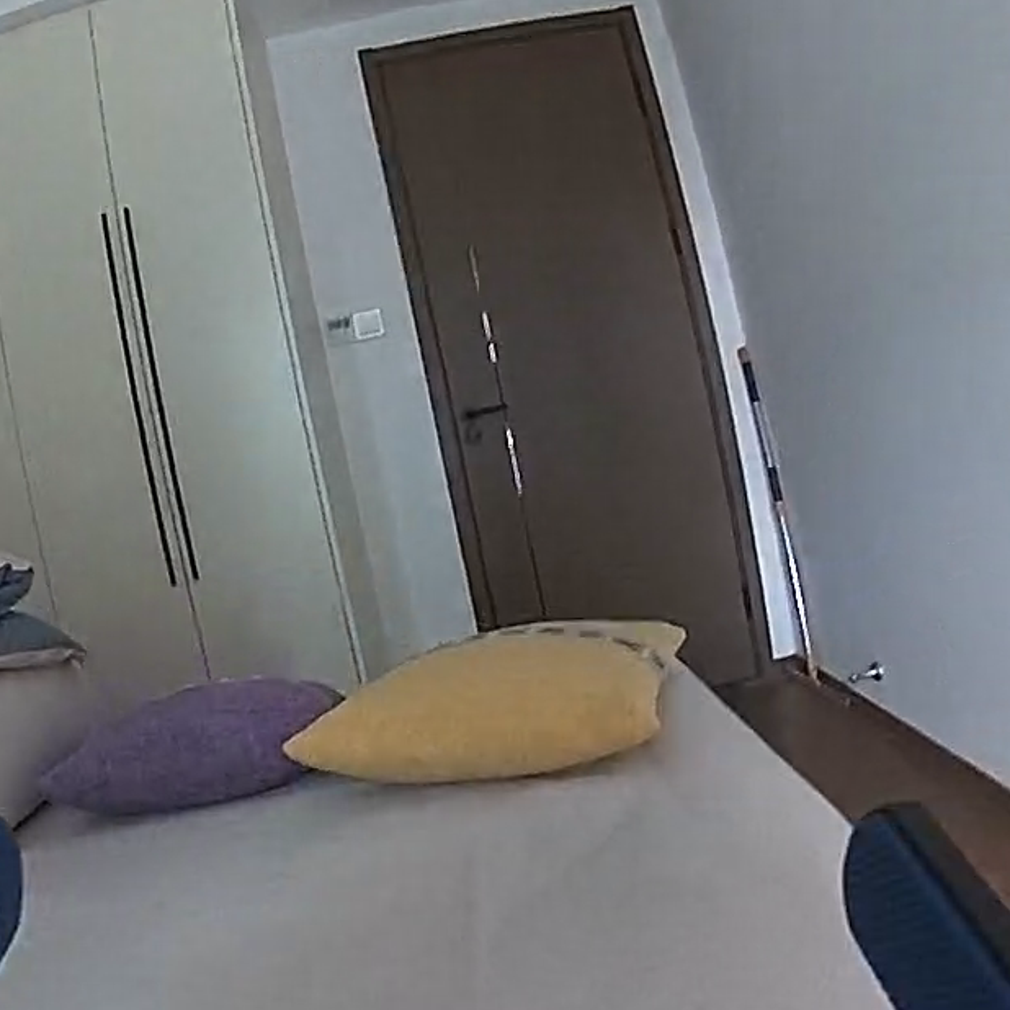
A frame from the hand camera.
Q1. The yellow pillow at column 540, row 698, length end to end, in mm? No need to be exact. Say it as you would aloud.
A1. Four hundred thirteen millimetres.

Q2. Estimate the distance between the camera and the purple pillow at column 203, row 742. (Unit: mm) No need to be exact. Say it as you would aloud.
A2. One thousand two hundred seventy-six millimetres.

